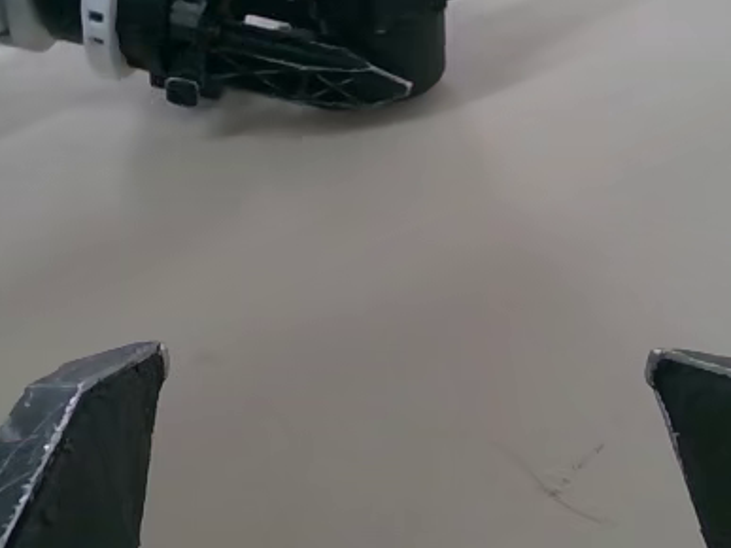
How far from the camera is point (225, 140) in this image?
295mm

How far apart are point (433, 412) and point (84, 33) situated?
19.1cm

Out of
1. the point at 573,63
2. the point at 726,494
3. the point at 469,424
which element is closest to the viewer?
the point at 726,494

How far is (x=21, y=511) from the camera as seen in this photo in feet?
0.202

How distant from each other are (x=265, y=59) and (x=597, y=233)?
0.138m

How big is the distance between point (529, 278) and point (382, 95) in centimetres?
10.1

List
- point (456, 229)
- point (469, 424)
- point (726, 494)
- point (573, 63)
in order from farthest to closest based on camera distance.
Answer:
1. point (573, 63)
2. point (456, 229)
3. point (469, 424)
4. point (726, 494)

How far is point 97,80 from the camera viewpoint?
0.332 meters

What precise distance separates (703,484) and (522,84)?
237 mm

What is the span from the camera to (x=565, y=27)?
0.330 meters

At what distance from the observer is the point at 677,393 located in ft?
0.323

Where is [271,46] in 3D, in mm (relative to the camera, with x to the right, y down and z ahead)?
(-36, -85, 279)

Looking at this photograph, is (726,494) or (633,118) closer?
(726,494)

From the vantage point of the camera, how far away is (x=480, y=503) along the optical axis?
0.186 metres

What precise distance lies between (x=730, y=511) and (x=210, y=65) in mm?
248

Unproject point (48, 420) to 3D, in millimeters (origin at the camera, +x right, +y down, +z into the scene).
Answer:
(-30, 14, 71)

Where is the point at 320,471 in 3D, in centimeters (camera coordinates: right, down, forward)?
(-1.2, 5.2, 19.6)

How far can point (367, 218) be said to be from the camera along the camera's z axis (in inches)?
10.21

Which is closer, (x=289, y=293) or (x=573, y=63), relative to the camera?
(x=289, y=293)

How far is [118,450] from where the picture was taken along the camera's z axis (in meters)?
0.084

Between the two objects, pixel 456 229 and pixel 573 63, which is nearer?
pixel 456 229

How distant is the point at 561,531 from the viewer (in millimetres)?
180

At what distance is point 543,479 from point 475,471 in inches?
0.68
